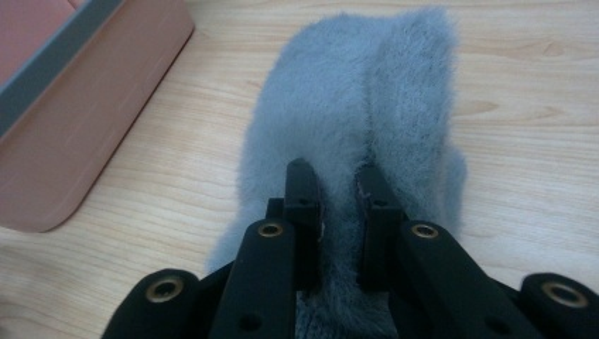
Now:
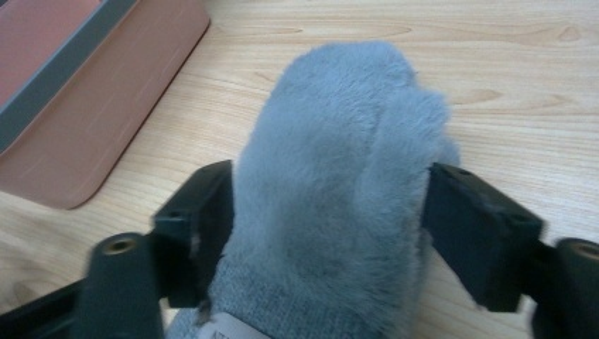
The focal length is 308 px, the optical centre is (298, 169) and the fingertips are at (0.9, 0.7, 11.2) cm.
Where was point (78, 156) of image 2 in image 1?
[56, 172]
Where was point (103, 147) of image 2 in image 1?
[84, 161]
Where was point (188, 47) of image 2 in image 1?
[172, 53]
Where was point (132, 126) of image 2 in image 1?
[114, 138]
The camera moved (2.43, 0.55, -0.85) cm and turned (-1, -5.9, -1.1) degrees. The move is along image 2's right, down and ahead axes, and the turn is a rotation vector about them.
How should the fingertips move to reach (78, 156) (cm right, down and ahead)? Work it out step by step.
Match in image 1: (56, 172)
Lens distortion: small
Without the rotation = (56, 172) rotated by (1, 5.9, 1.1) degrees = (104, 163)
Disparity in x = 104 - 78 = 26 px
Pixels from centre = 104 - 298 = -194 px
Depth = (focal length × move right - pixels from centre × move ahead) / disparity = (308 × 2.43 - (-194) × (-0.85)) / 26 = (748.44 - 164.9) / 26 = 583.54 / 26 = 22.4 cm
Right of the camera ≈ -16.2 cm
Down from the camera ≈ -1.0 cm
Offset = (right, down, depth) - fingertips = (-16.2, -1.0, 22.4) - (0.9, 0.7, 11.2) = (-17.1, -1.7, 11.2) cm
Between the fingers? no
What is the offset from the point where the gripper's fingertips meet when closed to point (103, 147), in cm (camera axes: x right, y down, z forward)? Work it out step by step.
Match in image 1: (84, 161)
Lens distortion: small
Without the rotation = (84, 161) rotated by (1, 5.9, 1.1) degrees = (128, 153)
Disparity in x = 128 - 103 = 25 px
Pixels from centre = 128 - 298 = -170 px
Depth = (focal length × move right - pixels from centre × move ahead) / disparity = (308 × 2.43 - (-170) × (-0.85)) / 25 = (748.44 - 144.5) / 25 = 603.94 / 25 = 24.2 cm
Right of the camera ≈ -15.5 cm
Down from the camera ≈ -1.7 cm
Offset = (right, down, depth) - fingertips = (-15.5, -1.7, 24.2) - (0.9, 0.7, 11.2) = (-16.4, -2.4, 13.0) cm
Between the fingers? no
